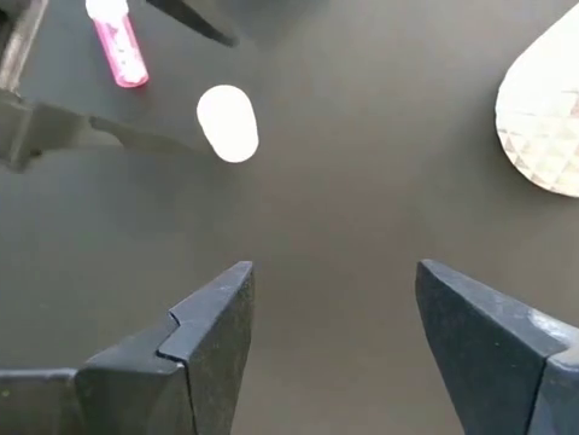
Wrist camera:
1. What's the range from the camera to the spot at (80, 328)? (Unit: inches) Tell me briefly.
Roughly 10.9 inches.
2. Give me the direct distance from the spot at (233, 53) to the spot at (110, 39). (Unit: inches) Tell me briefly.
Around 3.4 inches, point to point.
3. quick q: the pink bottle @ (117, 50) under 20 inches from the cam? Return a boolean.
True
